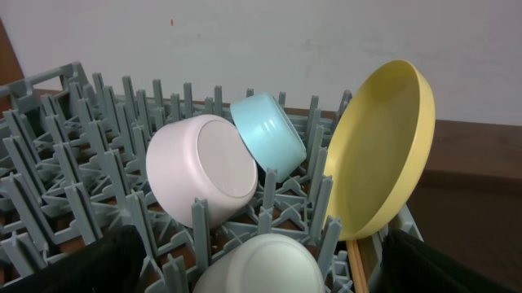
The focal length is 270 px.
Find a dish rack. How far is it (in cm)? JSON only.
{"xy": [77, 131], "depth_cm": 42.1}
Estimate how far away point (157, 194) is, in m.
0.23
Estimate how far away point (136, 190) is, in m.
0.33
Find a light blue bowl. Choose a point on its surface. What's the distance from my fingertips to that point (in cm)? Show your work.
Where the fingertips would meet: at (260, 240), depth ≈ 9.5 cm
Light blue bowl: at (269, 134), depth ≈ 28.2 cm
Ahead = object depth − fingertip depth = 28.2 − 9.5 = 18.7 cm
Right of the fingertips ≈ 0.8 cm
Down from the fingertips ≈ -4.7 cm
Distance = √(ahead² + right² + down²) = √(18.7² + 0.8² + (-4.7)²) = 19.3 cm
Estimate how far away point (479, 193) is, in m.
0.39
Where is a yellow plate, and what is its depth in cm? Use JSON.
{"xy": [379, 146], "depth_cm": 26.8}
